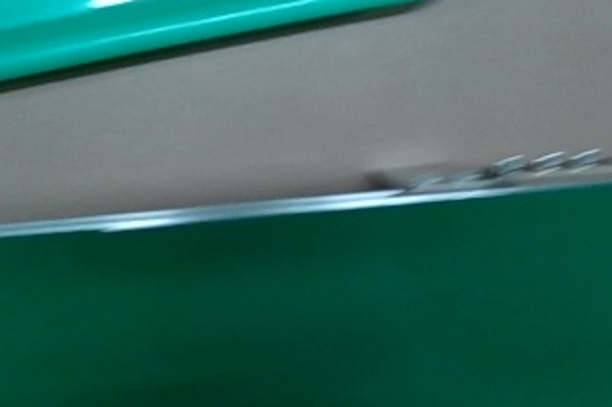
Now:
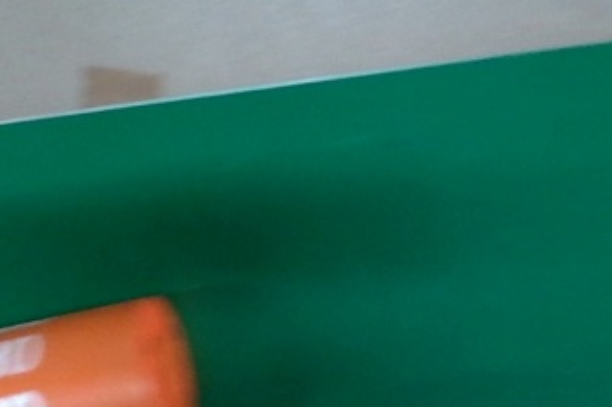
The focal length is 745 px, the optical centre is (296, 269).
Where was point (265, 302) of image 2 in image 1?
[31, 398]
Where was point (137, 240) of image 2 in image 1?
out of view
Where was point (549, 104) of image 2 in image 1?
[250, 256]
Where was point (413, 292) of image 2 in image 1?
[149, 393]
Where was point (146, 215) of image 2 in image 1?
out of view
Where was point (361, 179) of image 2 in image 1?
[104, 307]
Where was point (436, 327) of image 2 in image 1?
out of view
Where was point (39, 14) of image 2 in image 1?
out of view
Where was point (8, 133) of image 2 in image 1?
out of view
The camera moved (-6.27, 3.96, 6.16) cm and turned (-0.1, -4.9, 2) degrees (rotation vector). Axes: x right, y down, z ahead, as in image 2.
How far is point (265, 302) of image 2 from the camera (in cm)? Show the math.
Same point in image 1: (31, 398)
Lens distortion: small
Corrected for the turn = (31, 398) rotated by (0.1, 4.9, -2) degrees = (105, 401)
Parallax in x = 105 - 265 = -160 px
Pixels from centre = 105 - 296 = -191 px
Depth = (focal length · move right - pixels from centre · move ahead) / parallax = (745 · (-6.27) - (-191) · 6.16) / (-160) = (-4671.15 - (-1176.56)) / (-160) = -3494.59 / (-160) = 21.8 cm
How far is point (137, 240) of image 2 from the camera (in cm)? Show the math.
Same point in image 1: out of view, so can't triangulate
Depth ≈ 21.1 cm
